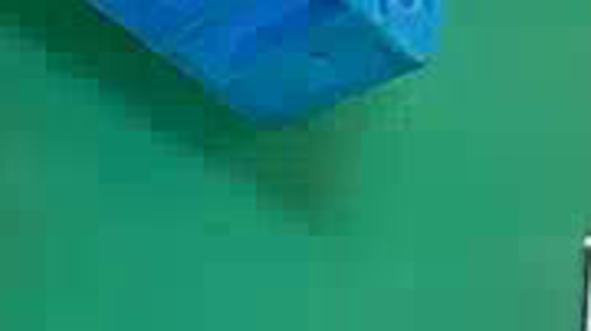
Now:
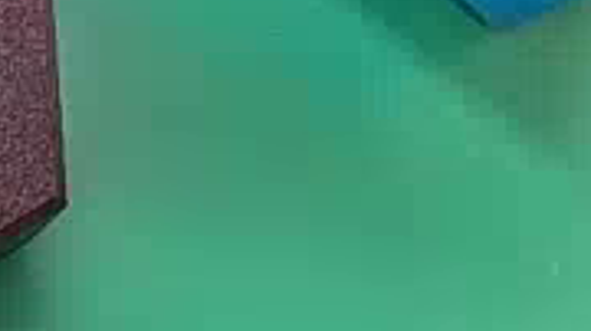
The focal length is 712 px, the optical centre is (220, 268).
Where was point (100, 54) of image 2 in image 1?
out of view
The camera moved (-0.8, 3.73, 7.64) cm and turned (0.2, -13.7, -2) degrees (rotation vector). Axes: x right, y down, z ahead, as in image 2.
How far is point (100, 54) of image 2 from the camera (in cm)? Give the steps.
Same point in image 1: out of view, so can't triangulate
Depth ≈ 25.5 cm
